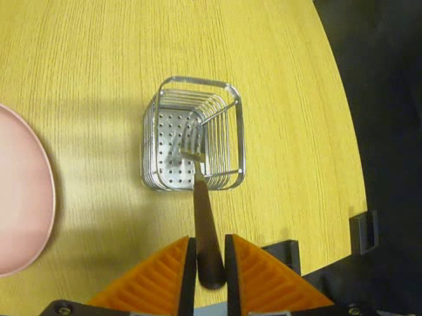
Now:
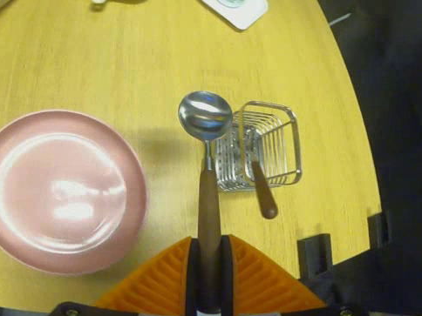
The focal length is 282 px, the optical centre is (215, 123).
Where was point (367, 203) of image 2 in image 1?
[349, 201]
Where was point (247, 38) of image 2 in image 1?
[201, 5]
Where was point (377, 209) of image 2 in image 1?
[361, 208]
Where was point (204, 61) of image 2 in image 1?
[142, 31]
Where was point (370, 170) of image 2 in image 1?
[355, 161]
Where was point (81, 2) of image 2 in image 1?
out of view
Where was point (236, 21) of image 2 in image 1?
out of view
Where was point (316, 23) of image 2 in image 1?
out of view
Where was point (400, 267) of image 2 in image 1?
[391, 265]
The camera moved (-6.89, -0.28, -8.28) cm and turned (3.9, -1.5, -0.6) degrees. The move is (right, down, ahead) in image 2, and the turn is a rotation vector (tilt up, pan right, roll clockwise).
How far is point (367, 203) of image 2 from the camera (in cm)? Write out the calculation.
Same point in image 1: (349, 201)
Lens distortion: too large to triangulate
Depth by eye ≈ 47.0 cm
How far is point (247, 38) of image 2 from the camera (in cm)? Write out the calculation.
Same point in image 1: (201, 5)
Lens distortion: too large to triangulate
Depth by eye ≈ 50.0 cm
